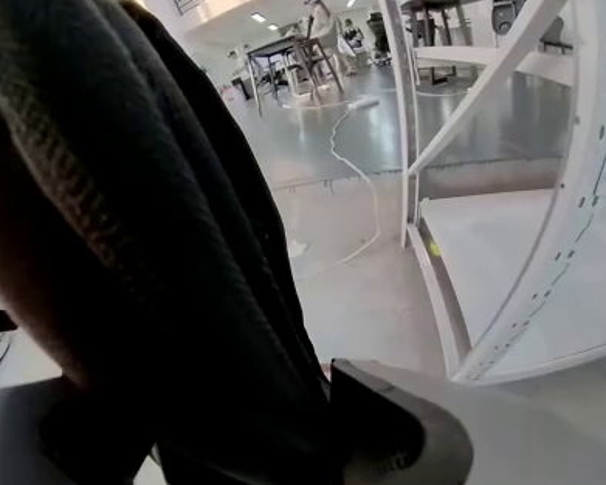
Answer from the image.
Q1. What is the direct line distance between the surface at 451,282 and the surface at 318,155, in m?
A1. approx. 0.781 m

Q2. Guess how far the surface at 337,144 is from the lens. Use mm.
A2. approx. 1137 mm

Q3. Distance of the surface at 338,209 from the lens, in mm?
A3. approx. 919 mm

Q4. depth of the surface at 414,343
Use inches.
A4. approx. 24.6 in

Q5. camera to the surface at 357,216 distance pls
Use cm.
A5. approx. 91.8 cm

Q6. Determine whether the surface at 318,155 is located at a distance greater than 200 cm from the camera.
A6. no

